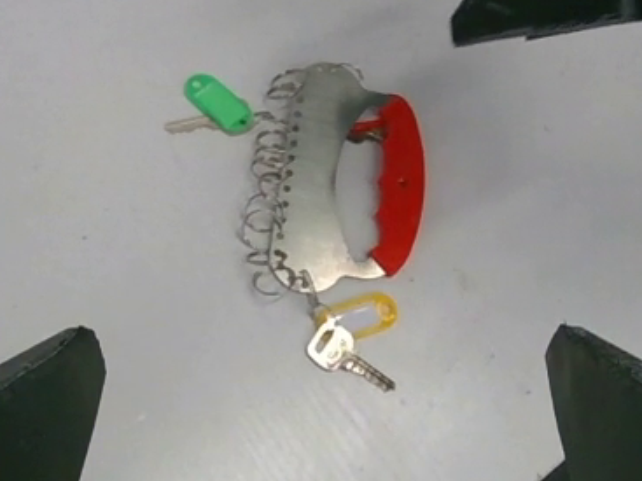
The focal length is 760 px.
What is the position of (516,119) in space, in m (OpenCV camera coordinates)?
(0.127, -0.078, 0.488)

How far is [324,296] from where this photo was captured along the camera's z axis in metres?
0.423

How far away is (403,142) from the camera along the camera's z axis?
46.2 centimetres

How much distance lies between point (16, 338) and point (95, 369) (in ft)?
0.887

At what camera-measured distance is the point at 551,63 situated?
0.509m

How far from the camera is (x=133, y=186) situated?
43.0 cm

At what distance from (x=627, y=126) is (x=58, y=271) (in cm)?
36.7

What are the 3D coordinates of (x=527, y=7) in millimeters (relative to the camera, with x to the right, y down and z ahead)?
(81, -91, 296)

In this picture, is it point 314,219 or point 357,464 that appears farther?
point 314,219

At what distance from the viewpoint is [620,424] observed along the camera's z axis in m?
0.112

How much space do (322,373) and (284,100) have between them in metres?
0.169

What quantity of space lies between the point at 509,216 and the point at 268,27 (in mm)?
193

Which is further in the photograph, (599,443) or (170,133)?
(170,133)

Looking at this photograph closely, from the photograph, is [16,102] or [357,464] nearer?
[357,464]

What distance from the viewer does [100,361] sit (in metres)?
0.150

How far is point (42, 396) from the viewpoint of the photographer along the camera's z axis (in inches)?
4.67

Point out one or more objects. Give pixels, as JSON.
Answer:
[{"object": "keyring", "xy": [348, 184]}]

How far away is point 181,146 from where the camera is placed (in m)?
0.444
